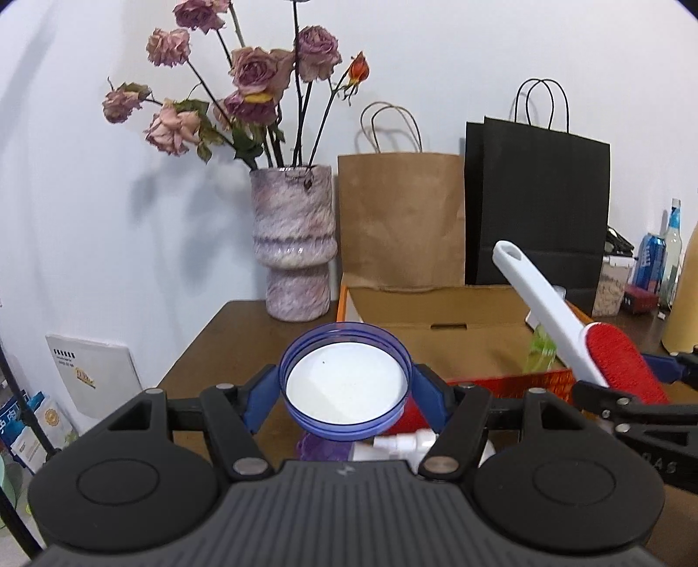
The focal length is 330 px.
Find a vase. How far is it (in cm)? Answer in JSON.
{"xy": [292, 199], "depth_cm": 44.2}
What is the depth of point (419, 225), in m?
0.50
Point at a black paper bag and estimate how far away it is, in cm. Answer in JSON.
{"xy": [536, 186], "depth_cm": 42.9}
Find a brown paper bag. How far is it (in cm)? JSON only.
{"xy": [401, 203], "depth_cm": 49.9}
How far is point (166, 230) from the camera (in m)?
0.60
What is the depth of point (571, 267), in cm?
46.2
